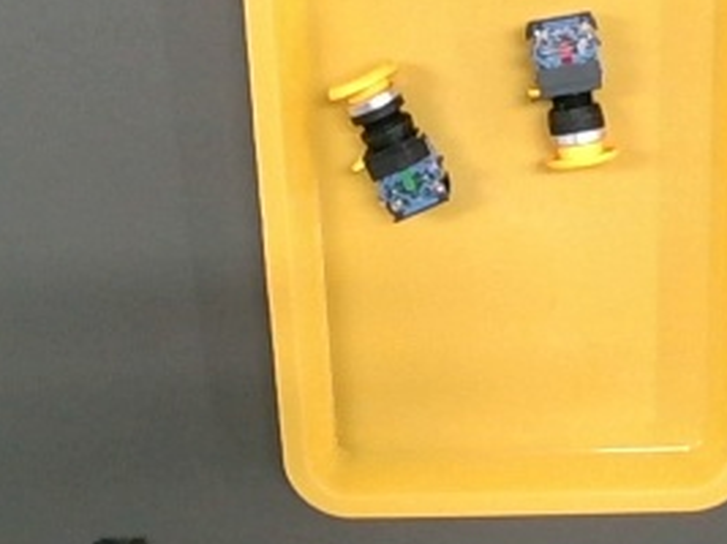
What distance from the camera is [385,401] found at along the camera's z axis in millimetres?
620

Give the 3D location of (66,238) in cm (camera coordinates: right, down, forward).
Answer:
(-16.5, -2.0, 62.2)

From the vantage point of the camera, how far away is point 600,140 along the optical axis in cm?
53.1

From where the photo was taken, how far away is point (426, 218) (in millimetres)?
585

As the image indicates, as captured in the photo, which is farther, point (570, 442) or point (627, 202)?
point (570, 442)

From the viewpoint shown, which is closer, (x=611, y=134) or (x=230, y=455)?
(x=611, y=134)

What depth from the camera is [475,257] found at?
588 mm

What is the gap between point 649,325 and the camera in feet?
1.915

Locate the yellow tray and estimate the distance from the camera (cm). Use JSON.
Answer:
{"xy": [505, 471], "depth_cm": 61.4}

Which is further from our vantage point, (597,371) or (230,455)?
(230,455)

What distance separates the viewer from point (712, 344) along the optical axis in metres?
0.579

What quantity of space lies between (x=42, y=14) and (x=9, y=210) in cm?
11.3

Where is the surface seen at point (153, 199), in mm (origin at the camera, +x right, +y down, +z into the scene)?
(-115, -41, 607)

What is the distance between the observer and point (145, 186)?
0.605 m

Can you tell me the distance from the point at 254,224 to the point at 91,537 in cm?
22.6

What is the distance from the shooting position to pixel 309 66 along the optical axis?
1.863 feet

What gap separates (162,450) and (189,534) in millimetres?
57

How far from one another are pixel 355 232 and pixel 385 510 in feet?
0.529
